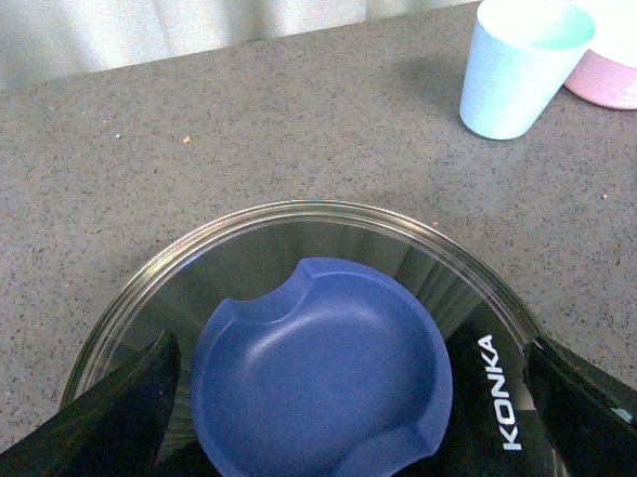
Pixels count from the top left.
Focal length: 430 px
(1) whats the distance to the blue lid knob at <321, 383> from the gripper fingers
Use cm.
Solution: Straight-line range from the fingertips to the blue lid knob at <321, 383>: 1.0 centimeters.
